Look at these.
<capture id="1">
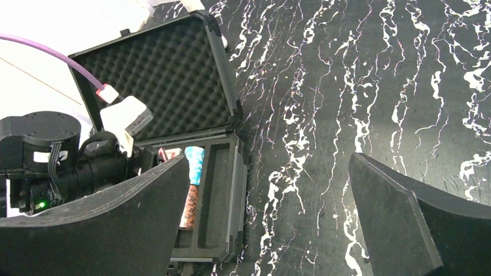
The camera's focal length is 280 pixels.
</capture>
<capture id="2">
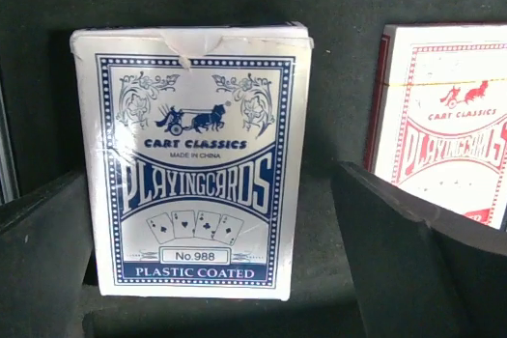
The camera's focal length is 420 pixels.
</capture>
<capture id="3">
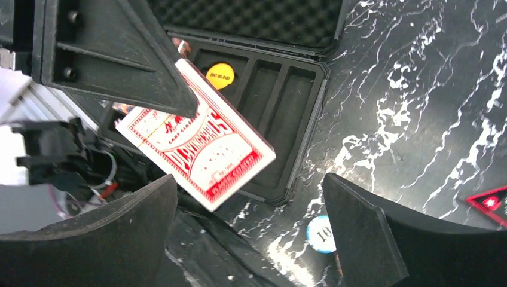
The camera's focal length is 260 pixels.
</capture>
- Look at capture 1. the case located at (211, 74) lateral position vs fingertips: 4.1 inches to the left
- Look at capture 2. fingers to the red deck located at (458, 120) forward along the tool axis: 0.5 inches
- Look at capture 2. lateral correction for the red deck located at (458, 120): right
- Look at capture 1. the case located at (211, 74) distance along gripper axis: 12.2 inches
